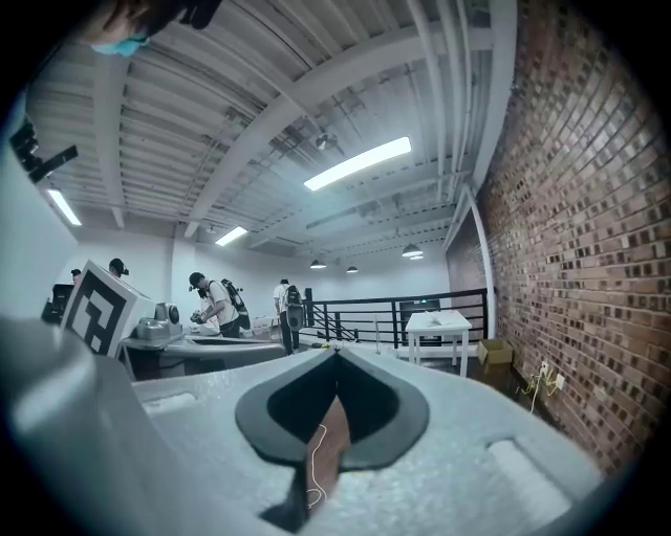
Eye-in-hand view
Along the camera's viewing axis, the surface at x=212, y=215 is 300 cm out.
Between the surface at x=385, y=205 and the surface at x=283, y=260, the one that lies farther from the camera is the surface at x=283, y=260.
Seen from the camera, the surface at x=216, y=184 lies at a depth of 179 cm.
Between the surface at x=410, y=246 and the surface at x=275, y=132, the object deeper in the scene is the surface at x=410, y=246.
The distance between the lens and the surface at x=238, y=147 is 139 cm.
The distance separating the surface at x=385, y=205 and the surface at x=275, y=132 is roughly 262 cm.
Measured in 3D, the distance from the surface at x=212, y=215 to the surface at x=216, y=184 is 166 cm.
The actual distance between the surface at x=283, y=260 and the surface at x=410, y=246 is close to 434 cm.
